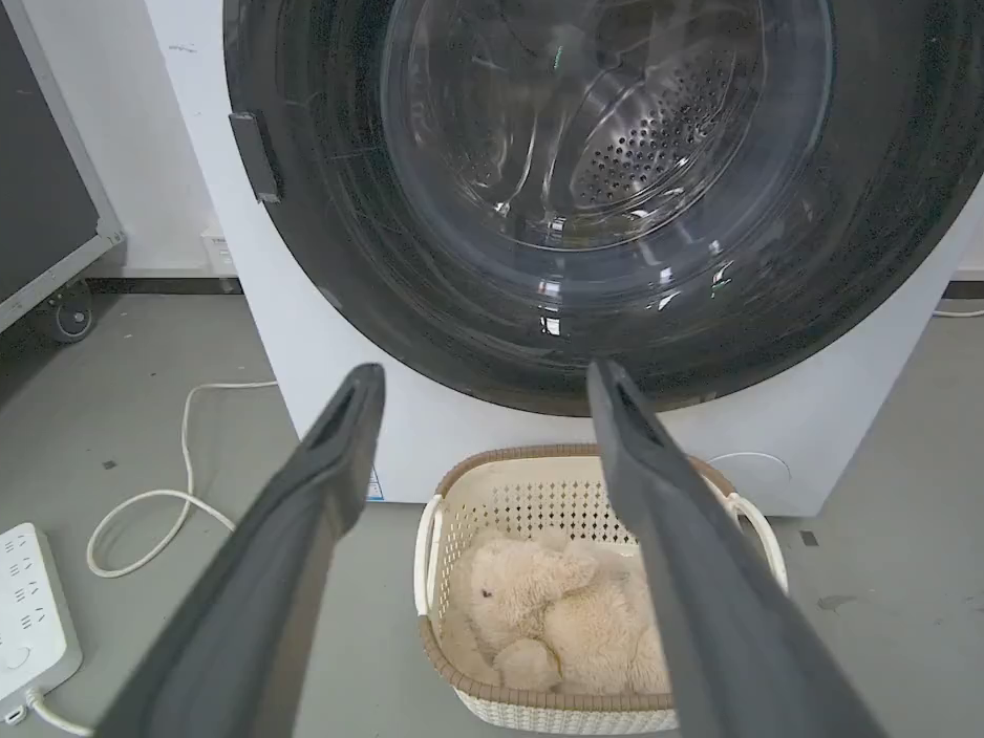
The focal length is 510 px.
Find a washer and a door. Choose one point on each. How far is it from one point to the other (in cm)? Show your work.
Washer: at (414, 417), depth ~ 53.7 cm
Door: at (421, 298), depth ~ 41.8 cm
Offset across the image ~ 11.7 cm
Depth offset = 53.7 - 41.8 = 11.9 cm
Distance = sqrt(offset across the image**2 + depth offset**2) = sqrt(11.7**2 + 11.9**2) = 16.7 cm
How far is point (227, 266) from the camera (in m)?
1.07
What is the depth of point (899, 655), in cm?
50.2
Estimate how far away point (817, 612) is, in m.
0.54
